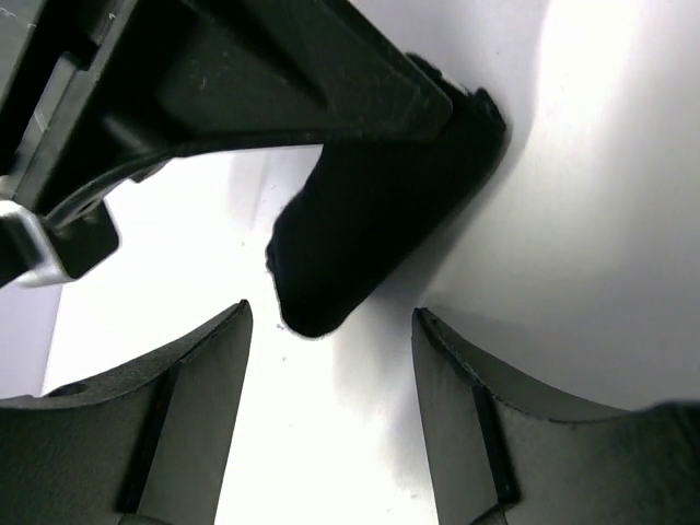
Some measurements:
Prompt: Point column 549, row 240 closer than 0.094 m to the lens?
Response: no

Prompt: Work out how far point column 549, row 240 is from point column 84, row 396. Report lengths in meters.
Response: 0.120 m

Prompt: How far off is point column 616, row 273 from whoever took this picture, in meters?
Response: 0.111 m

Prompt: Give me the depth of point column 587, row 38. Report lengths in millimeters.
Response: 125 mm

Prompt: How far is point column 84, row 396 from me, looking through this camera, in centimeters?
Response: 6.8 cm

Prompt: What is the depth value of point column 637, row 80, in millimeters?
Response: 114 mm

